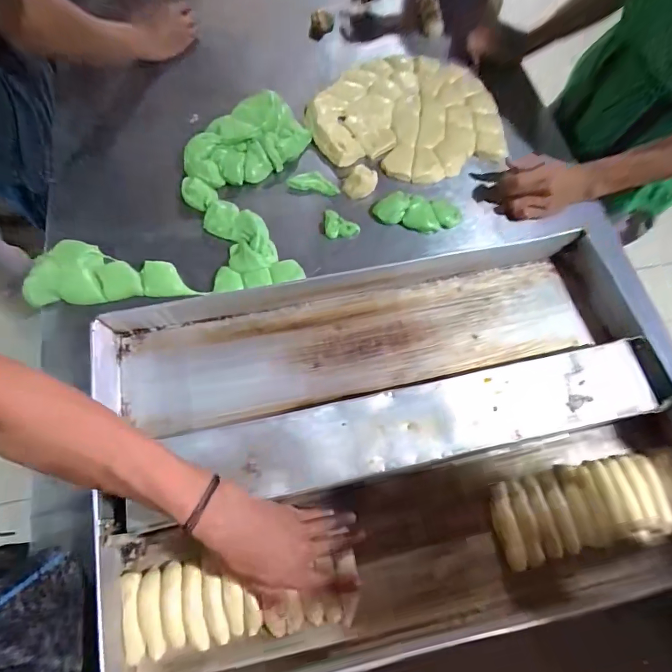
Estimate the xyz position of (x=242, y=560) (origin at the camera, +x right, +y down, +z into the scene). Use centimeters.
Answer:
(-8.6, 20.7, 38.4)

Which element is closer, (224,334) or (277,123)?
(224,334)

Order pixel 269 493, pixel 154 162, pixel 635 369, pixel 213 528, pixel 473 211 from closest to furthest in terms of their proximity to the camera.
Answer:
pixel 213 528 < pixel 269 493 < pixel 635 369 < pixel 473 211 < pixel 154 162

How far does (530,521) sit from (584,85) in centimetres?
87.3

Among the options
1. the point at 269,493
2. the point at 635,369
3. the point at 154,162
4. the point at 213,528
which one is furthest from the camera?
the point at 154,162

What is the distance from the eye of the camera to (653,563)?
498 millimetres

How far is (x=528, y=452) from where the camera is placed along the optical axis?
21.40 inches

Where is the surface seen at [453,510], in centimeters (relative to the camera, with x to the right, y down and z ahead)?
(14.6, 21.6, 51.6)

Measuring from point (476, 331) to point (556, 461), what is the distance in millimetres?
200

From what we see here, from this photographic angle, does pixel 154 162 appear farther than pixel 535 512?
Yes

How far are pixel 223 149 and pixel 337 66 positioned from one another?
0.411 m

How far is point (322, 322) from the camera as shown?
1.995ft

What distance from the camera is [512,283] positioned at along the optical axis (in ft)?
2.116

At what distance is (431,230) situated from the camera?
0.676 m

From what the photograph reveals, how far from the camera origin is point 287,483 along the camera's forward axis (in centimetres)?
46.6

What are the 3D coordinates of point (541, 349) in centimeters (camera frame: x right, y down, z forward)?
(29.3, 2.0, 59.3)

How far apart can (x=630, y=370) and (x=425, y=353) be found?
25.4cm

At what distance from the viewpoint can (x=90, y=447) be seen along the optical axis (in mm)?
358

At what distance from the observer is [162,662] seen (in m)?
0.453

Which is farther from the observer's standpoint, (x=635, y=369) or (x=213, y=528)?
(x=635, y=369)

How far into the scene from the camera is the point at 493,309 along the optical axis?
24.77 inches

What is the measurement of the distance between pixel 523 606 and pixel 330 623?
0.712ft

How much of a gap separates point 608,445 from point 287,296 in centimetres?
47.9
